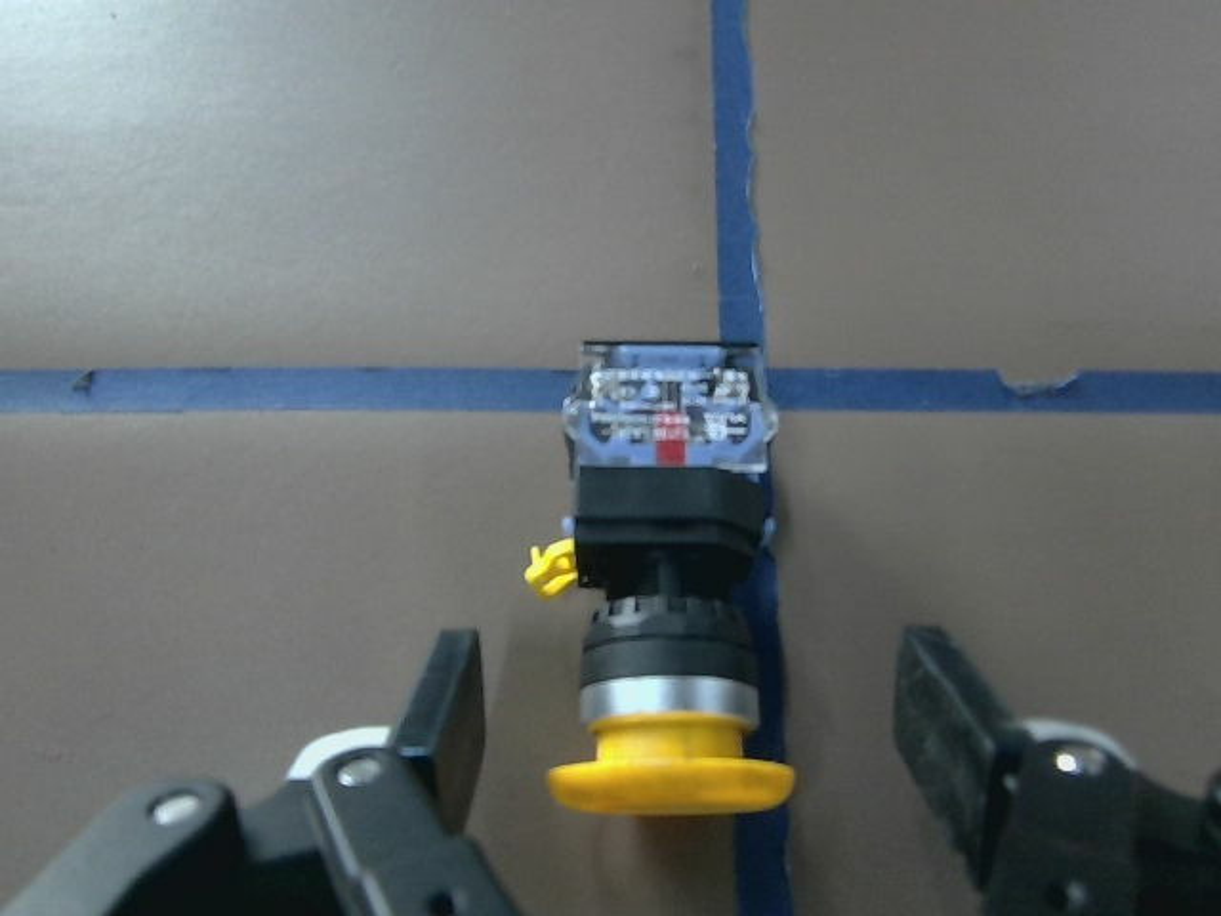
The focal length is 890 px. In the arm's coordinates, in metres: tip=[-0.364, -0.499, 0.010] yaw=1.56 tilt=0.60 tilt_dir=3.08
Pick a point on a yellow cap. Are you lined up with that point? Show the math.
Yellow cap: at (662, 762)
Where the gripper would land if lowered vertically: (690, 671)
Gap right in the image ≈ -0.007 m
Gap up in the image ≈ -0.017 m
Image right, in the arm's axes = (cos(yaw), sin(yaw)) = (cos(1.56), sin(1.56)) = (0.011, 1.000)
Image up, in the arm's axes = (-sin(yaw), cos(yaw)) = (-1.000, 0.011)
Move = gap right × image right + gap up × image up = -0.007 × (0.011, 1.000) + (-0.017) × (-1.000, 0.011) = (0.017, -0.007) m
New position = tip + move = (-0.364, -0.499) + (0.017, -0.007) = (-0.347, -0.506) m
Distance to move = √(0.017² + (-0.007)²) = 0.018 m
Lined up (within 0.02 m)? 0.018 < 0.02, so yes
